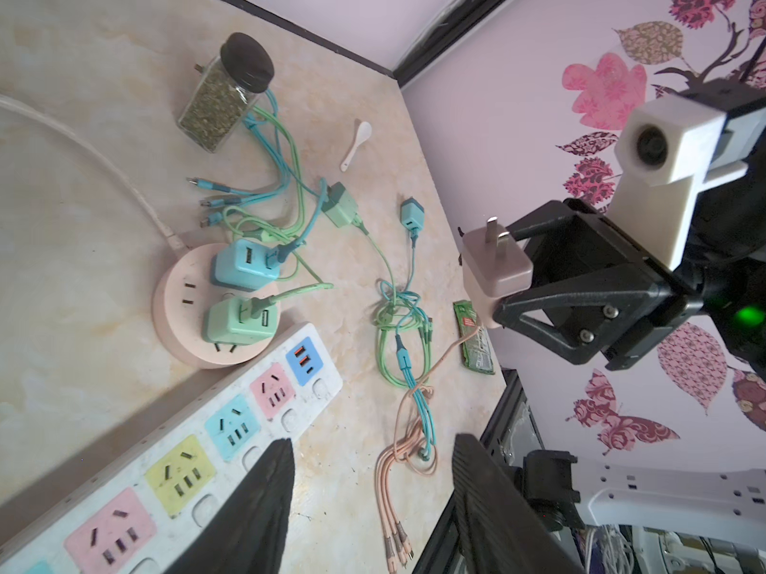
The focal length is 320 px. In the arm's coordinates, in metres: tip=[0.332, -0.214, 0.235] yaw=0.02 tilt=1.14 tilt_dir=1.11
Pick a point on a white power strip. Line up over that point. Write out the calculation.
White power strip: at (125, 524)
Going straight down, the gripper lands at: (162, 456)
Gap right in the image ≈ -0.011 m
Gap up in the image ≈ -0.034 m
Image right, in the arm's axes = (cos(yaw), sin(yaw)) = (cos(0.02), sin(0.02)) = (1.000, 0.020)
Image up, in the arm's axes = (-sin(yaw), cos(yaw)) = (-0.020, 1.000)
Move = gap right * image right + gap up * image up = -0.011 * (1.000, 0.020) + (-0.034) * (-0.020, 1.000) = (-0.010, -0.034) m
New position = tip + move = (0.332, -0.214) + (-0.010, -0.034) = (0.322, -0.248) m
Distance to move = sqrt((-0.010)^2 + (-0.034)^2) = 0.035 m
Lined up before moving (within 0.02 m)? 0.035 >= 0.02, so no
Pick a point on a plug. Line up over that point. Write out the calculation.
Plug: at (498, 264)
Going straight down, the gripper lands at: (162, 456)
Gap right in the image ≈ 0.084 m
Gap up in the image ≈ 0.086 m
Image right, in the arm's axes = (cos(yaw), sin(yaw)) = (cos(0.02), sin(0.02)) = (1.000, 0.020)
Image up, in the arm's axes = (-sin(yaw), cos(yaw)) = (-0.020, 1.000)
Move = gap right * image right + gap up * image up = 0.084 * (1.000, 0.020) + 0.086 * (-0.020, 1.000) = (0.082, 0.088) m
New position = tip + move = (0.332, -0.214) + (0.082, 0.088) = (0.414, -0.126) m
Distance to move = sqrt(0.082^2 + 0.088^2) = 0.120 m
Lined up before moving (within 0.02 m)? 0.120 >= 0.02, so no
